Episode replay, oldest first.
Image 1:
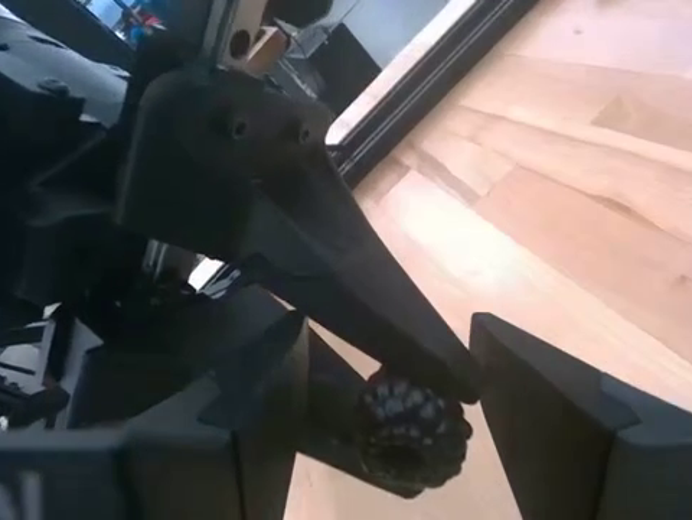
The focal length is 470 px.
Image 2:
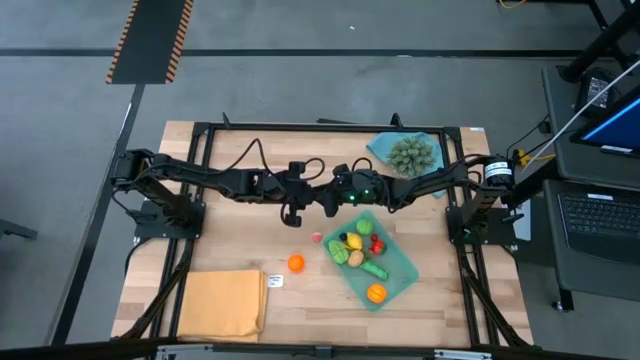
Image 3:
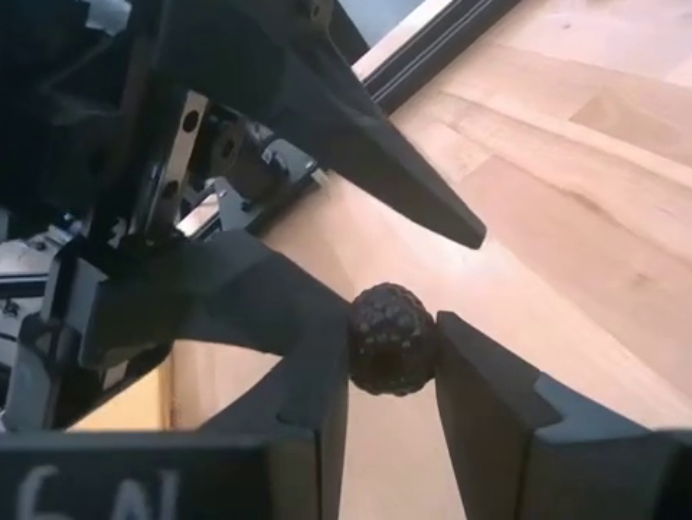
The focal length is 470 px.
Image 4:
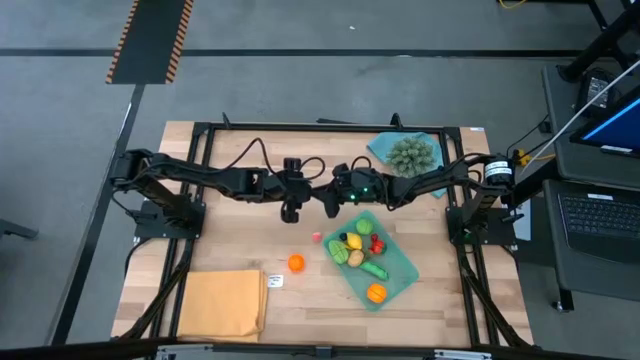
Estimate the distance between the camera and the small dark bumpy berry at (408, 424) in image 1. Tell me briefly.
I'd say 89 mm.
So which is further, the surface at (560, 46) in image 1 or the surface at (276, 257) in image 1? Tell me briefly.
That would be the surface at (560, 46) in image 1.
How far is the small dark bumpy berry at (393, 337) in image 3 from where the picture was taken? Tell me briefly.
It's about 100 mm away.
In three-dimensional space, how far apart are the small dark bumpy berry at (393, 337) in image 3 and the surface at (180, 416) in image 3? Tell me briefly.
Estimated: 323 mm.
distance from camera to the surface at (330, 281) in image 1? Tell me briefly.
Somewhere near 98 mm.
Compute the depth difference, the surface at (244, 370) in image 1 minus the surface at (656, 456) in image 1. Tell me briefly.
The surface at (244, 370) in image 1 sits 23 mm further back.
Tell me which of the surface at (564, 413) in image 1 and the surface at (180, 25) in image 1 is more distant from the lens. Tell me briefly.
The surface at (180, 25) in image 1 sits farther back.
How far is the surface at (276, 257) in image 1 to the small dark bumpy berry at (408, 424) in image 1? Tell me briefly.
Best guess: 44 mm.
